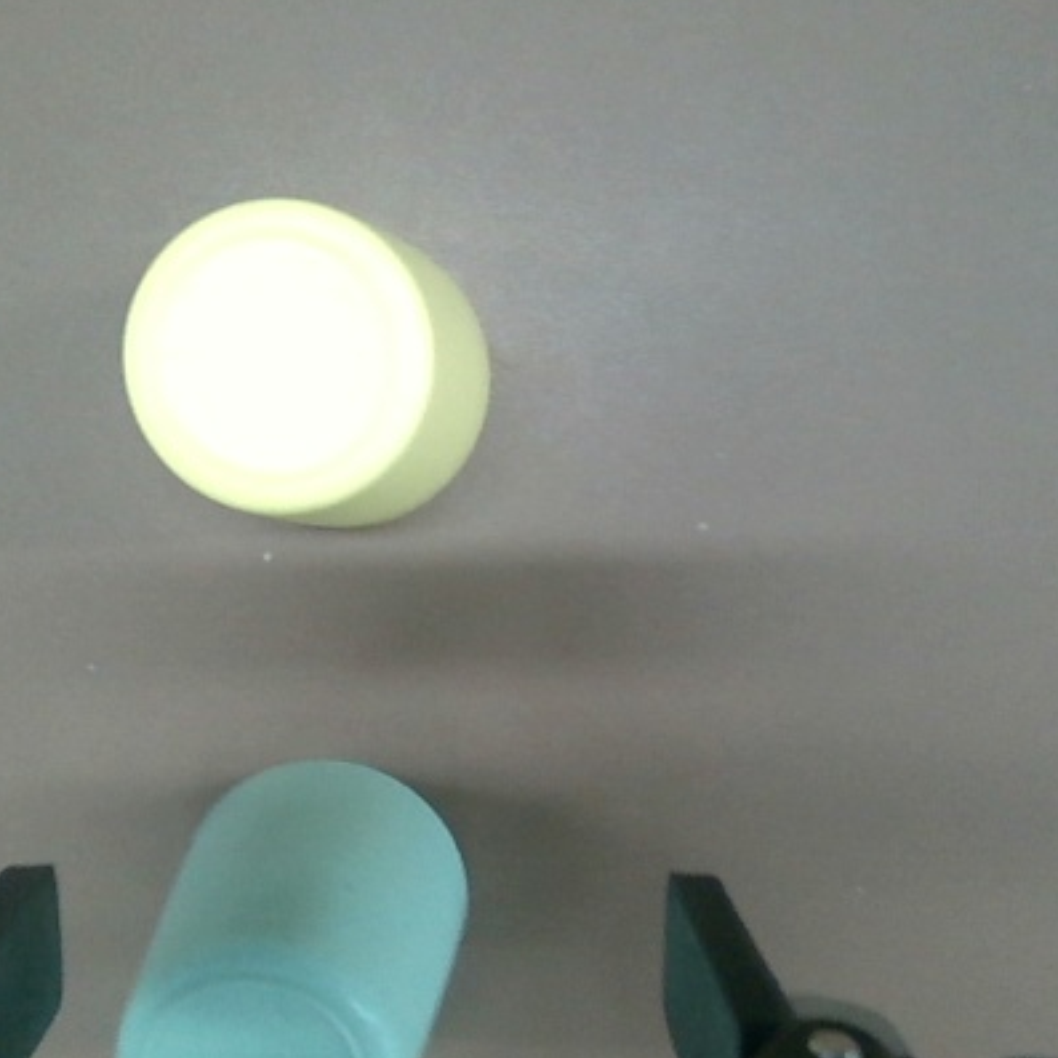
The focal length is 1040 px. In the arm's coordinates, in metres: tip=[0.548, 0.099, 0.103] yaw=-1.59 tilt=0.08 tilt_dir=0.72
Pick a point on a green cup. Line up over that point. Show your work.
Green cup: pixel (299, 960)
Spot straight below the gripper: (418, 727)
Gap right in the picture ≈ -0.017 m
Gap up in the picture ≈ -0.021 m
Picture right, in the arm's axes = (cos(yaw), sin(yaw)) = (cos(-1.59), sin(-1.59)) = (-0.019, -1.000)
Picture up, in the arm's axes = (-sin(yaw), cos(yaw)) = (1.000, -0.019)
Move = gap right × picture right + gap up × picture up = -0.017 × (-0.019, -1.000) + (-0.021) × (1.000, -0.019) = (-0.021, 0.017) m
Goal = tip + move = (0.548, 0.099) + (-0.021, 0.017) = (0.527, 0.116) m
Distance to move = √((-0.021)² + 0.017²) = 0.027 m
Lined up before the move (within 0.02 m)? 0.027 ≥ 0.02, so no
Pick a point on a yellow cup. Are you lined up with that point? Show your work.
Yellow cup: pixel (302, 366)
Spot straight below the gripper: (418, 727)
Gap right in the picture ≈ -0.014 m
Gap up in the picture ≈ 0.087 m
Picture right, in the arm's axes = (cos(yaw), sin(yaw)) = (cos(-1.59), sin(-1.59)) = (-0.019, -1.000)
Picture up, in the arm's axes = (-sin(yaw), cos(yaw)) = (1.000, -0.019)
Move = gap right × picture right + gap up × picture up = -0.014 × (-0.019, -1.000) + 0.087 × (1.000, -0.019) = (0.087, 0.012) m
Goal = tip + move = (0.548, 0.099) + (0.087, 0.012) = (0.635, 0.111) m
Distance to move = √(0.087² + 0.012²) = 0.088 m
Lined up (within 0.02 m)? 0.088 ≥ 0.02, so no
